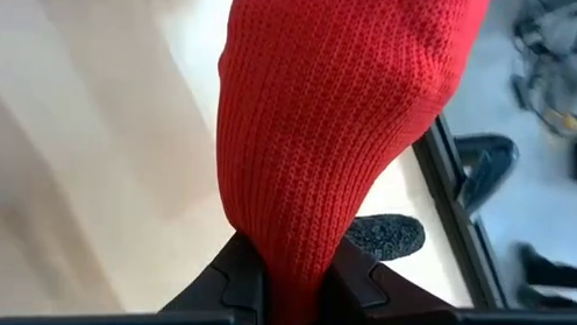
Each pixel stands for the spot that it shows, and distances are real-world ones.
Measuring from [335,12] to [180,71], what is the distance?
127 mm

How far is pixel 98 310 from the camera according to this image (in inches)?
5.91

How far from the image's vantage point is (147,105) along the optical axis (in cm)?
17.1

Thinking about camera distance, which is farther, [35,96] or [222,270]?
[35,96]

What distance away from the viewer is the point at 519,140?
2.344 metres

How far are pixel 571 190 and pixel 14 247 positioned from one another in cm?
324.6

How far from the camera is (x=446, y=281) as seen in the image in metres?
0.290

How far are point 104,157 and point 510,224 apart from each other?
2.453 meters

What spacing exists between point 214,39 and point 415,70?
0.471 ft

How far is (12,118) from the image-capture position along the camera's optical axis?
13.8cm

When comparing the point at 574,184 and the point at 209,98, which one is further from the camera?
the point at 574,184

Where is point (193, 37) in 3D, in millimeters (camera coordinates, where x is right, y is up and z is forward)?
(-48, 63, 188)

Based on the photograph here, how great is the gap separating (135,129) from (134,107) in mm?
10

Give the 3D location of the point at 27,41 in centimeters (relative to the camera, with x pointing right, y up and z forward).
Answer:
(-10.6, 4.9, 14.4)

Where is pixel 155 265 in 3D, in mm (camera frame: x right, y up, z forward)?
(-61, -47, 166)

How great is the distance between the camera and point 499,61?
7.501 feet

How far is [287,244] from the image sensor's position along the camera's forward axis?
0.079 m

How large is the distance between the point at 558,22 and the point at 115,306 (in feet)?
10.548

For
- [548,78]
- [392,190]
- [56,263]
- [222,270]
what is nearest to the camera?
[222,270]

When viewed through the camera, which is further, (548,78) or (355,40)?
(548,78)

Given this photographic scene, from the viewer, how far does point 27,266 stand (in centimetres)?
13.7

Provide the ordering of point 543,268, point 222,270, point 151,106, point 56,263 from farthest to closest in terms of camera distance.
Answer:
point 543,268 > point 151,106 > point 56,263 > point 222,270

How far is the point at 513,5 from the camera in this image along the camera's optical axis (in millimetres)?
2437
